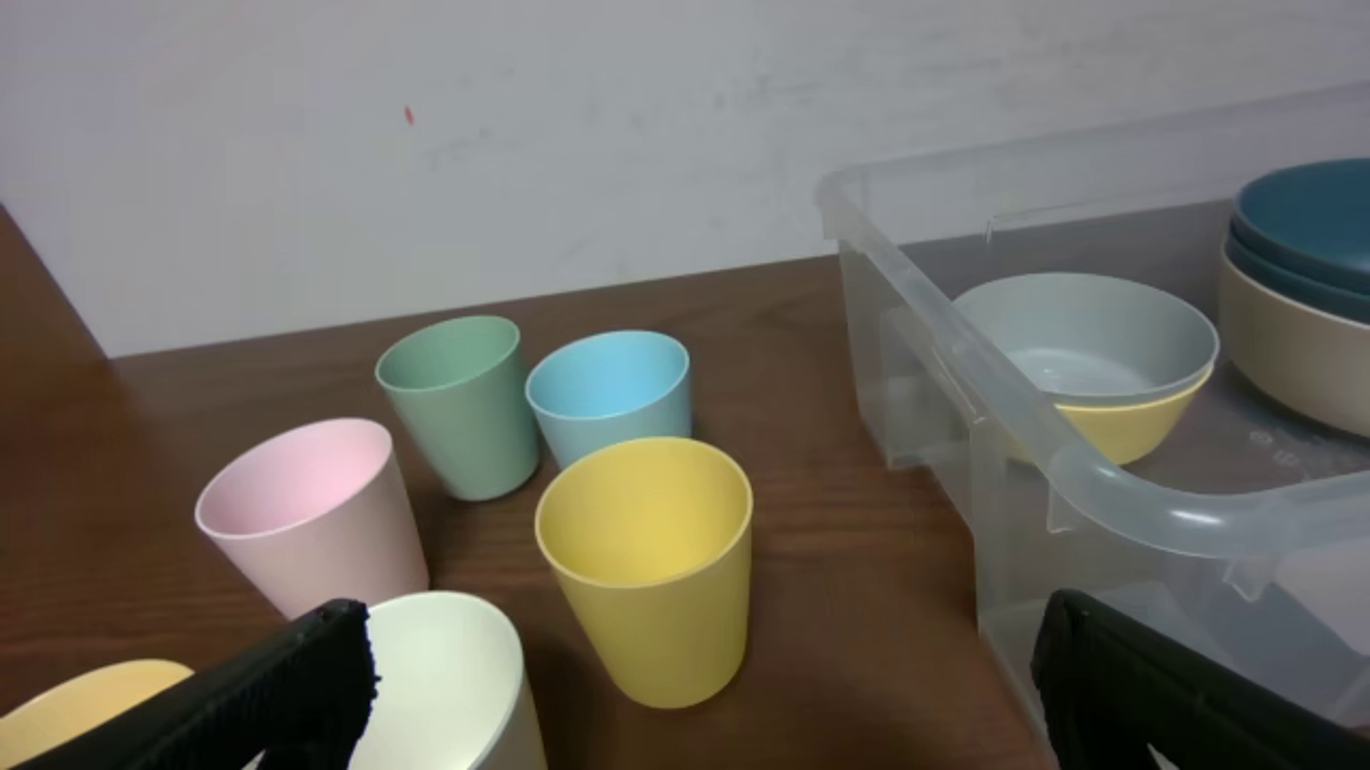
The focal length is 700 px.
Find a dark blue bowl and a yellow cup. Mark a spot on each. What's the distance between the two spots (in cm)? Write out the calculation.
Dark blue bowl: at (1300, 210), depth ≈ 36.2 cm
Yellow cup: at (645, 512), depth ≈ 28.5 cm
Difference in the image plane ≈ 36.9 cm
Depth difference = 36.2 - 28.5 = 7.7 cm
Total distance = sqrt(difference in the image plane^2 + depth difference^2) = sqrt(36.9^2 + 7.7^2) = 37.7 cm
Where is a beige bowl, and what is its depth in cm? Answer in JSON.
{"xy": [1296, 345], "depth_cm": 30.5}
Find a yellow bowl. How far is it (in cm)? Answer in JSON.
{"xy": [112, 687], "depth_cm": 21.1}
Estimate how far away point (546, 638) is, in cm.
30.3
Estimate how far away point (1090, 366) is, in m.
0.37
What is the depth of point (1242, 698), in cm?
6.1
